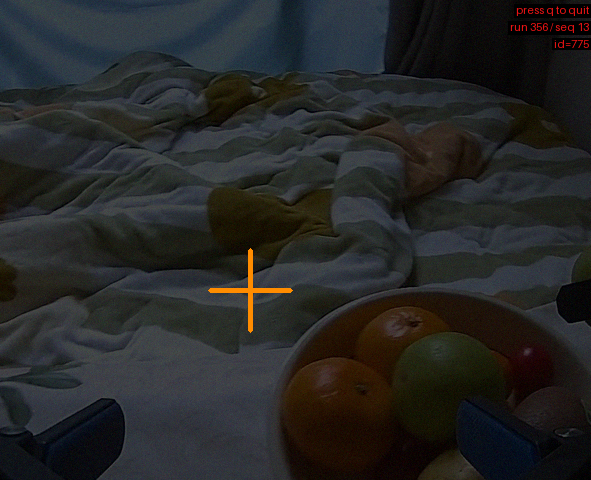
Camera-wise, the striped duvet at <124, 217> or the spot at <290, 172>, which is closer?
The striped duvet at <124, 217> is nearer the lens.

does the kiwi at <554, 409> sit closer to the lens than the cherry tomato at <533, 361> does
yes

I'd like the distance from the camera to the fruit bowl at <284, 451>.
0.223 m.

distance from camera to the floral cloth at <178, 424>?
I'd say 0.269 m.

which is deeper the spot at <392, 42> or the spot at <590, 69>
The farther one is the spot at <392, 42>.

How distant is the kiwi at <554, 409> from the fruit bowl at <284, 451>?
The distance is about 0.137 m.

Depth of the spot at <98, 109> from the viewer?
Its depth is about 0.886 m.

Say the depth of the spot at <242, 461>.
Estimated at 0.253 m.

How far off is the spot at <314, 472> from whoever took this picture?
0.234 m.

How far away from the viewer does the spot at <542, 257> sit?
The camera is 0.637 m from the spot at <542, 257>.

